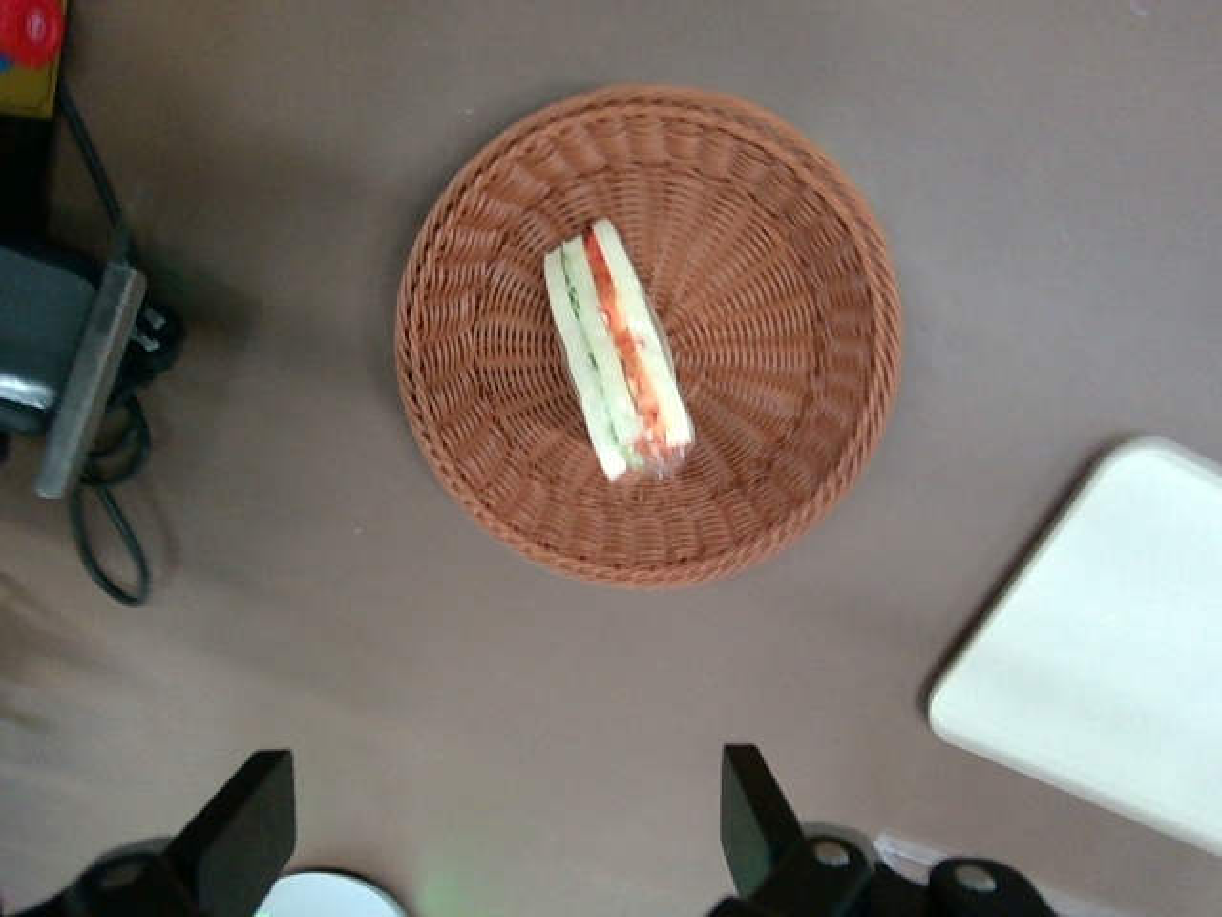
How distant is the tray at [1108, 671] from the sandwich at [615, 350], in meters? Tell me briefly.
Looks like 0.468 metres.
For a 0.2 metres opening, is the basket narrow enough?
nope
Which is further into the scene, the tray or the sandwich? Tell me briefly.
That's the tray.
